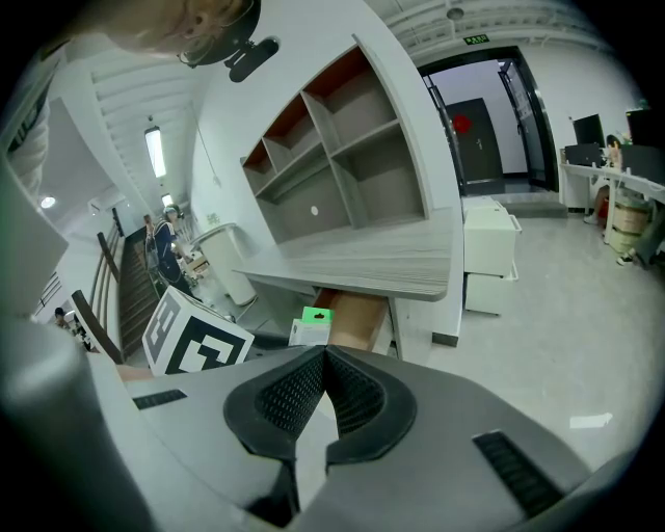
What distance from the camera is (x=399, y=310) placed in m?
0.258

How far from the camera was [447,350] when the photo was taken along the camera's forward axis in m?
0.651

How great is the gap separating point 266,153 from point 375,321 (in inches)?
37.66

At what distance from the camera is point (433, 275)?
0.175 m

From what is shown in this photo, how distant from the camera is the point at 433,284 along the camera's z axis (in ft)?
0.531

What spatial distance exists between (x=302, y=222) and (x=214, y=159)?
131.5cm

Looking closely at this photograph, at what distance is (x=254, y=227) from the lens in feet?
4.162

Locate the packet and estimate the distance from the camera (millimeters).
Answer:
[311, 326], 230 millimeters

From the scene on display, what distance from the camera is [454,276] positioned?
1.672 feet

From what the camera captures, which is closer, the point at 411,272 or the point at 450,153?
the point at 411,272

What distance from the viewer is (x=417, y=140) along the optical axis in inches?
14.14

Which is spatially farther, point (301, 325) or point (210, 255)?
point (210, 255)

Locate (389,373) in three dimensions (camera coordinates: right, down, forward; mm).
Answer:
(29, 53, 67)

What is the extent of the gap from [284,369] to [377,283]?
0.166m

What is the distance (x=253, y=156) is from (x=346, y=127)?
1.793 ft

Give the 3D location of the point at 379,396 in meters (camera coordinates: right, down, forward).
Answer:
(0.021, 0.056, 0.056)

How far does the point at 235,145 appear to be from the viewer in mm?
875

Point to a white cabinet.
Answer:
(488,264)

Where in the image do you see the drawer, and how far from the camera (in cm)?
(357, 318), 34.5 cm

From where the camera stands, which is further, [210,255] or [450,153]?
[210,255]
